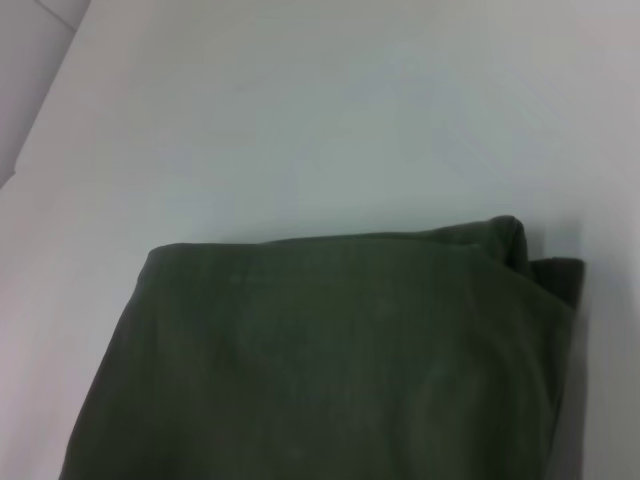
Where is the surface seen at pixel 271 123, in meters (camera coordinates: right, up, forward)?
(-0.036, 0.078, 0.396)

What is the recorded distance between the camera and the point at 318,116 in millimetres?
365

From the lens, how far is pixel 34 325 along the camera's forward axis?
1.612 ft

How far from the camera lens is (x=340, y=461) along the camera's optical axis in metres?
0.197

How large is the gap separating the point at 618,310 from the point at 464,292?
0.053 m

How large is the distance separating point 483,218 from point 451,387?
0.300 ft

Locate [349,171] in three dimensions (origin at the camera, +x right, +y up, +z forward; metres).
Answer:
(0.013, 0.038, 0.323)

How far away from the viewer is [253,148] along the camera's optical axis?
39.5cm

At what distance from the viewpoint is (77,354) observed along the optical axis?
426mm

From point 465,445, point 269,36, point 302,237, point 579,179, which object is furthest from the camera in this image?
point 269,36

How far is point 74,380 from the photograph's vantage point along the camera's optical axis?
414mm

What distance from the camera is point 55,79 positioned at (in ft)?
2.503

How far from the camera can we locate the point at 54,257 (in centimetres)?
52.6

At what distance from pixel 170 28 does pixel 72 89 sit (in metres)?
0.182

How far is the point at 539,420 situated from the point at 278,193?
210mm

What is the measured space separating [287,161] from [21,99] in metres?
0.540

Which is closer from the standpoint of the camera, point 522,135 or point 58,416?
point 522,135

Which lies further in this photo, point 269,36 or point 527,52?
point 269,36

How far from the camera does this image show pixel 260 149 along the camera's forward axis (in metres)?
0.389

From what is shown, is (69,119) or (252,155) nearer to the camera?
(252,155)

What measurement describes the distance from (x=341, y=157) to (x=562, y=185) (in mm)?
129

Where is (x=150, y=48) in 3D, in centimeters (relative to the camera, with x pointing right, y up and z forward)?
(-17.2, 19.0, 59.8)

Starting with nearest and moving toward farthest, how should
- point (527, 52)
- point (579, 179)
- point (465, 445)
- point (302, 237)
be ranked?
1. point (465, 445)
2. point (579, 179)
3. point (527, 52)
4. point (302, 237)
